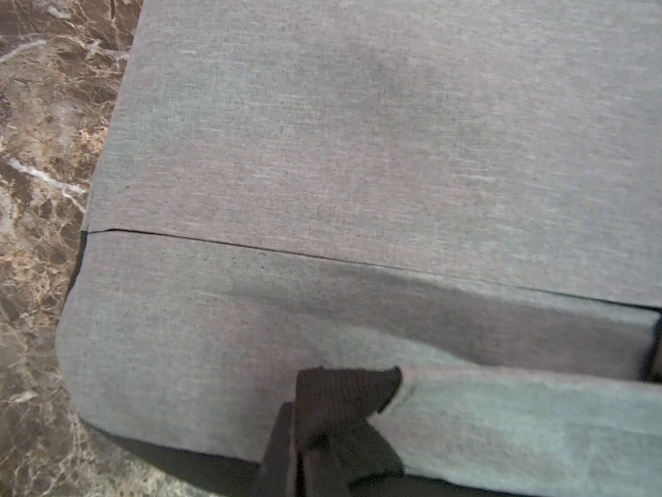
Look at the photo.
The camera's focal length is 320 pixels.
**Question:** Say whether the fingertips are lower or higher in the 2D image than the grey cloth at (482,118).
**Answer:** lower

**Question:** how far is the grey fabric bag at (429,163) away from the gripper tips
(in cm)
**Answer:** 9.5

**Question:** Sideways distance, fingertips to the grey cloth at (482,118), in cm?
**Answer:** right: 7.2

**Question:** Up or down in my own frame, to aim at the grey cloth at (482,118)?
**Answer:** up

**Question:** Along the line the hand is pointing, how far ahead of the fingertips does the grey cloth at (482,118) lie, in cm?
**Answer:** 6.8

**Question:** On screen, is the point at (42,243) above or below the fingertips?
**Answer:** above

